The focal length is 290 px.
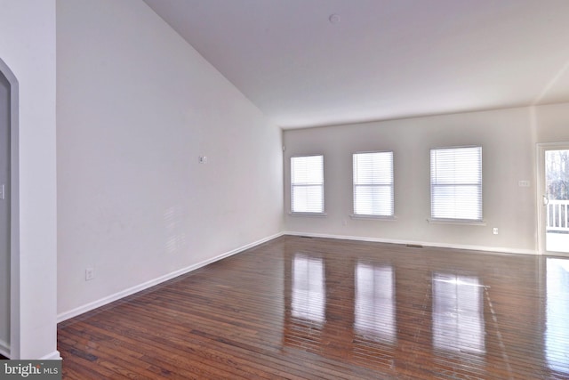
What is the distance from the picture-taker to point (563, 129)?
503cm

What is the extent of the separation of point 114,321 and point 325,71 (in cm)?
430

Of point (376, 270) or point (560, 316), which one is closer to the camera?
point (560, 316)

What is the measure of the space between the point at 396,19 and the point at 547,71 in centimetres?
256

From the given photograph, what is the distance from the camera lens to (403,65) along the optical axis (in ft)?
13.9

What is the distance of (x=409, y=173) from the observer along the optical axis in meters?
6.08

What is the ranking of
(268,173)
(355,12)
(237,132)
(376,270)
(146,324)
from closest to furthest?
(146,324) → (355,12) → (376,270) → (237,132) → (268,173)

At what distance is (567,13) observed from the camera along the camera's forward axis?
10.1ft

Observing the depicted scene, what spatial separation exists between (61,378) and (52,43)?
2.36 m

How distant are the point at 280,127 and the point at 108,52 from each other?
172 inches

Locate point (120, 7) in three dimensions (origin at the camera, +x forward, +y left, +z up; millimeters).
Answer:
(3389, 1931, 2146)

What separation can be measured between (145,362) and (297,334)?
1202mm

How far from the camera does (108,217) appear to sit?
3236 millimetres

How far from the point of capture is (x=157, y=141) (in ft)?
12.6

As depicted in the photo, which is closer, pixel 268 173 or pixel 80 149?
pixel 80 149

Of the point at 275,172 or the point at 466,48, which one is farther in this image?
the point at 275,172

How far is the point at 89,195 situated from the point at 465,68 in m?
5.14

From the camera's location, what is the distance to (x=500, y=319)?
274 cm

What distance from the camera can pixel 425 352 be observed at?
7.27ft

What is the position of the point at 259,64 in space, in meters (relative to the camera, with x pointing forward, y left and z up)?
(4.62, 0.41, 2.01)

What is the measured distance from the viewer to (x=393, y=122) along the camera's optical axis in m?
6.21

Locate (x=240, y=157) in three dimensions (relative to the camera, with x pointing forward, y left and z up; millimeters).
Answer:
(5629, 861, 643)

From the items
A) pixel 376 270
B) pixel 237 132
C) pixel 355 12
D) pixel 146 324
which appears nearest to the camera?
pixel 146 324
